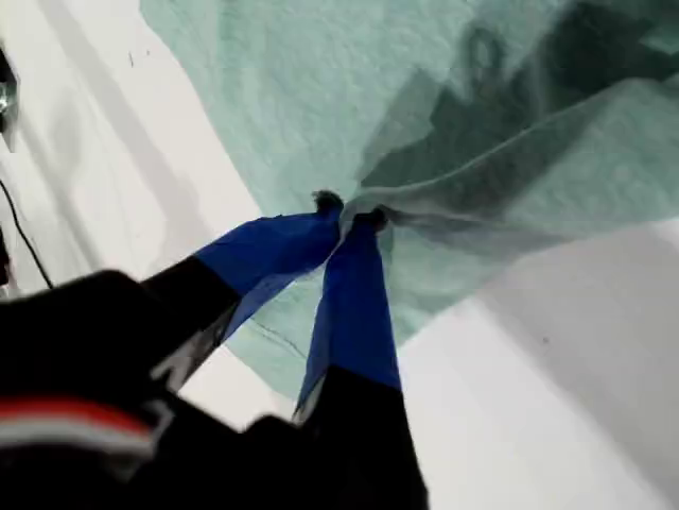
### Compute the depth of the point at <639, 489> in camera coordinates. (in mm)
141mm.

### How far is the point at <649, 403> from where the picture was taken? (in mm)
131mm.

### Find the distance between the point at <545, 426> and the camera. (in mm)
156mm.

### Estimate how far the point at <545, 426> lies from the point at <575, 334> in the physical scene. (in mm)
33mm.

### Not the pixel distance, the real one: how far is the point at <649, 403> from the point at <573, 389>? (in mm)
19mm.

